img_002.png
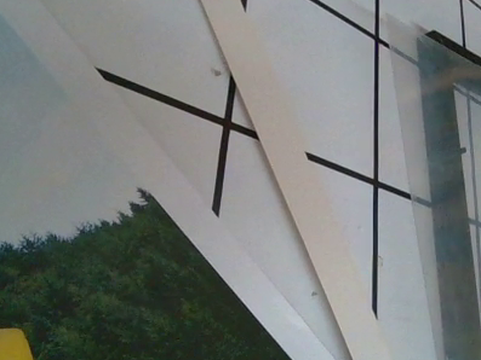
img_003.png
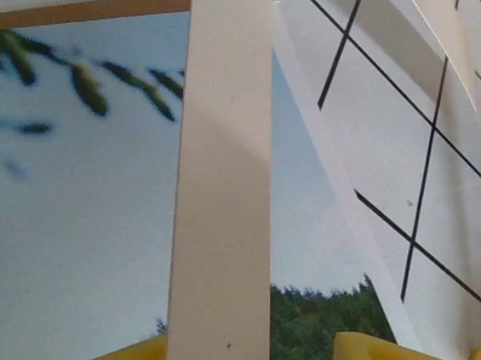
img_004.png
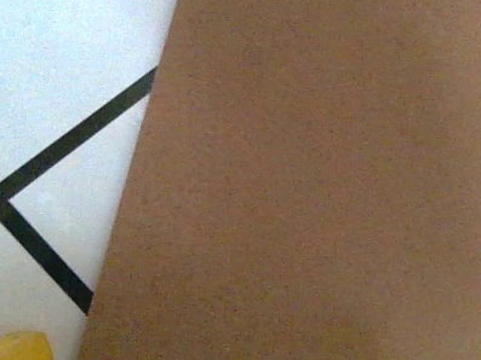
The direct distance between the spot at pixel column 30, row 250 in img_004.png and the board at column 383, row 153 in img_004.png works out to 82 millimeters.
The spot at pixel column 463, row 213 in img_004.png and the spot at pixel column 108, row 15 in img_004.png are 98 millimeters apart.
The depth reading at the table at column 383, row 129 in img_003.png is 308 millimeters.
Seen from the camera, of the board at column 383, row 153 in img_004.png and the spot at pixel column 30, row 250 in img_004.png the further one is the board at column 383, row 153 in img_004.png.
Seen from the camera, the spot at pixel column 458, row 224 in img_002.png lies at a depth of 304 millimeters.
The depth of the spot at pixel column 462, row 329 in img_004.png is 114 millimeters.
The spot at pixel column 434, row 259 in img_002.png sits 281 millimeters from the camera.
